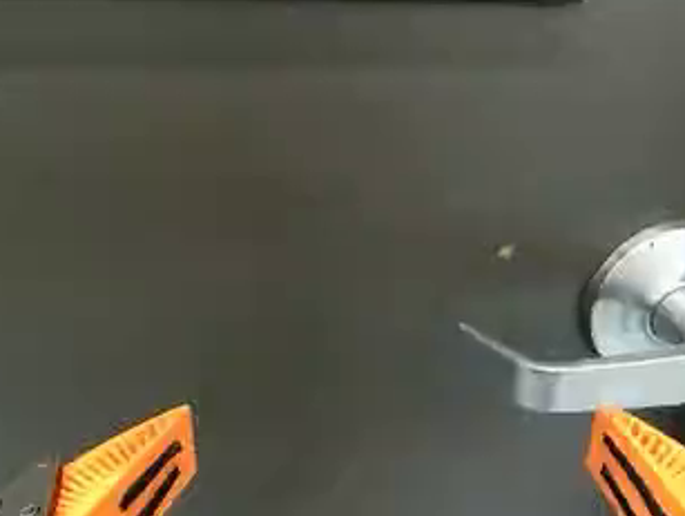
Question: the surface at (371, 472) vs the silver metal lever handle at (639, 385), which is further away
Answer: The surface at (371, 472) is the more distant one.

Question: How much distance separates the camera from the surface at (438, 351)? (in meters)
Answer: Looks like 0.281 meters.

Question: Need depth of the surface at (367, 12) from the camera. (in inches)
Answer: That's 8.6 inches.

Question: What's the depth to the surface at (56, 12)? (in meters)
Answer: 0.211 meters from the camera.

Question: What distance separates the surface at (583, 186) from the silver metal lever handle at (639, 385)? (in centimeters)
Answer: That's roughly 9.7 centimeters.

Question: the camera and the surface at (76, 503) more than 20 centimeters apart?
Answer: no

